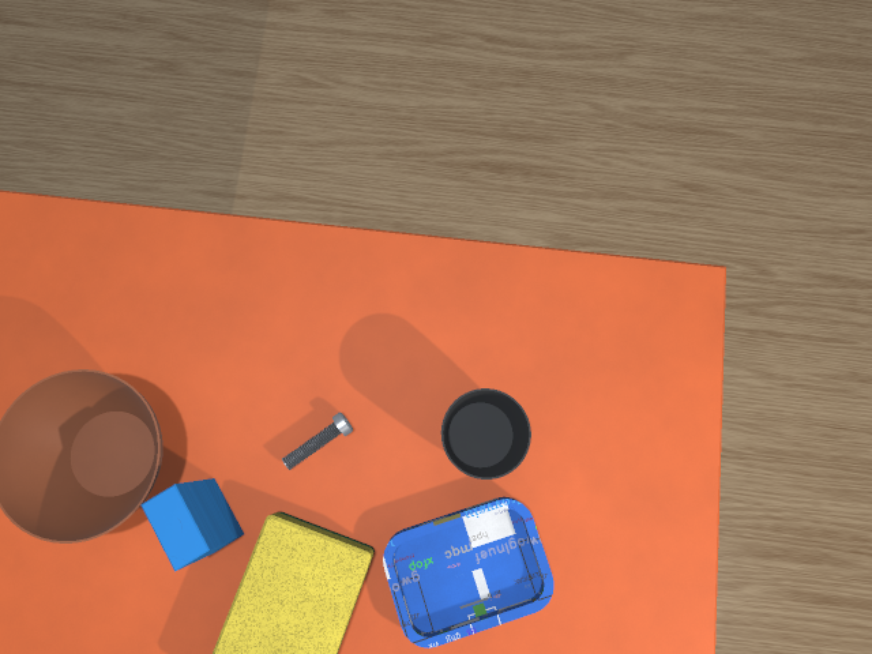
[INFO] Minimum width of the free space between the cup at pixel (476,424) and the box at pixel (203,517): 14.1 cm
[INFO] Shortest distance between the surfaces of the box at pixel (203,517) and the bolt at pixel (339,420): 4.6 cm
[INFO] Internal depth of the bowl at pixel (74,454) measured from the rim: 4.4 cm
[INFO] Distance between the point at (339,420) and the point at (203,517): 9.9 cm
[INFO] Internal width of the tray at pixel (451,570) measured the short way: 5.8 cm
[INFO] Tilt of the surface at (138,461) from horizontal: 0 deg
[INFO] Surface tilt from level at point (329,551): 0 deg
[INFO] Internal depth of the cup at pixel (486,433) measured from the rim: 4.8 cm
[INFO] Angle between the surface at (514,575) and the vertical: 90 deg
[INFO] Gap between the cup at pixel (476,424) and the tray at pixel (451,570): 1.8 cm
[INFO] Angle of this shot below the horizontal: 79 deg
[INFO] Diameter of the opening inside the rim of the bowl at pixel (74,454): 9.8 cm
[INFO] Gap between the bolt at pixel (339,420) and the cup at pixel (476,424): 6.1 cm
